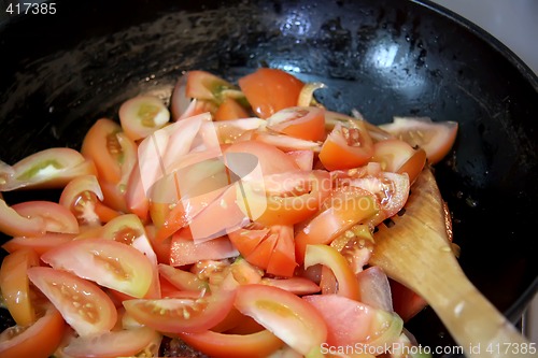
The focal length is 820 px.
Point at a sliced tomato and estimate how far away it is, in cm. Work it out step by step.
Pixel: (104, 265)
Endpoints: (45, 253), (152, 276)
Apparent size = √((152 - 45)² + (276 - 253)²) = 109 px
Actual size ≈ 5.2 cm
Depth = focal length × actual size / apparent size = 820 × 5.2 / 109 = 39.1 cm
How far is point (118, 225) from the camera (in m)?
0.415
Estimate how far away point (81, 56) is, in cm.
47.9
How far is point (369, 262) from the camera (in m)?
0.406
